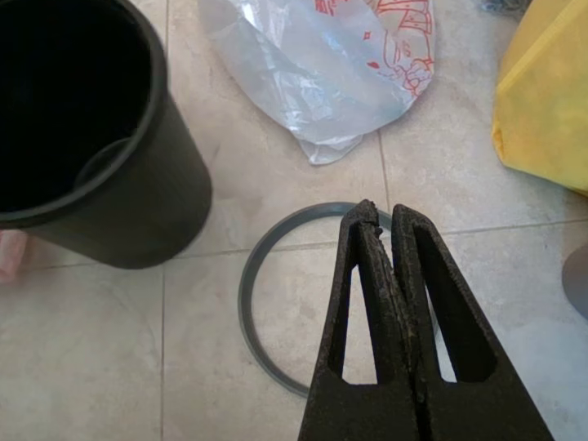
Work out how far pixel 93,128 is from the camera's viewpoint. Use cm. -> roughly 66.5 cm
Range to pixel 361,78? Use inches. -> roughly 25.0 in
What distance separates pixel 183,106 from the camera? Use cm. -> roughly 73.8 cm
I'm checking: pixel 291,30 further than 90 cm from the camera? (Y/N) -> N
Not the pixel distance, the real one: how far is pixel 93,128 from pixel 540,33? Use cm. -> roughly 53.4 cm
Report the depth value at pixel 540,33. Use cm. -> roughly 55.0 cm
